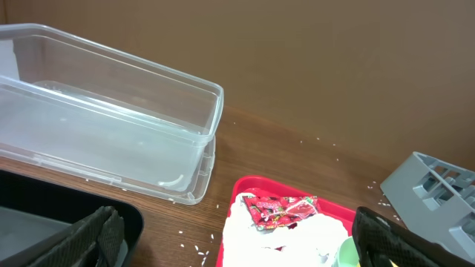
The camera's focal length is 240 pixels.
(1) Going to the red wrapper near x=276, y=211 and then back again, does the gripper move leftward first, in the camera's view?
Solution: no
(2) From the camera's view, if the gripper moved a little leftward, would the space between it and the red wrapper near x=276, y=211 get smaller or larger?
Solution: larger
